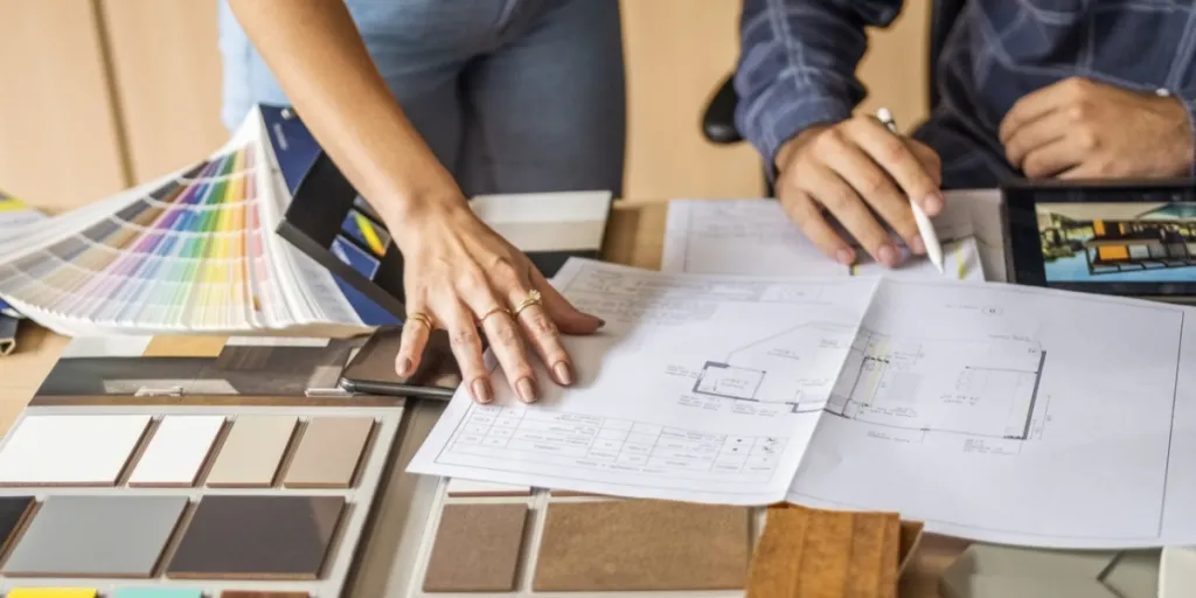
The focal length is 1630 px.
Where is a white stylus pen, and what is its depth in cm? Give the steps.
Pixel: (917, 209)
Edge pixels: (882, 108), (941, 272)
Size in the image = √((941 − 882)² + (272 − 108)²) = 174 px
Real size ≈ 13.6 cm
Distance from the camera = focal length × real size / size in the image = 1630 × 13.6 / 174 = 127.4 cm
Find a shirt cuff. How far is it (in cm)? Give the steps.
Pixel: (792, 126)
Edge pixels: (753, 145), (841, 101)
Size in the image = √((841 − 753)² + (145 − 101)²) = 98 px
Real size ≈ 8.7 cm
Distance from the camera = focal length × real size / size in the image = 1630 × 8.7 / 98 = 144.7 cm
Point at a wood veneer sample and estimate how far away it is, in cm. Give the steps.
Pixel: (642, 546)
Edge pixels: (540, 548), (750, 543)
Size in the image = √((750 − 540)² + (548 − 543)²) = 210 px
Real size ≈ 12.7 cm
Distance from the camera = focal length × real size / size in the image = 1630 × 12.7 / 210 = 98.6 cm
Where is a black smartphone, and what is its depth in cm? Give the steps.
Pixel: (387, 377)
Edge pixels: (345, 366), (459, 369)
Size in the image = √((459 − 345)² + (369 − 366)²) = 114 px
Real size ≈ 8.1 cm
Distance from the camera = focal length × real size / size in the image = 1630 × 8.1 / 114 = 115.8 cm
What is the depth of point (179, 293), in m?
1.264
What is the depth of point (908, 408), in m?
1.080
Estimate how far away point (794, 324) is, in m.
1.187
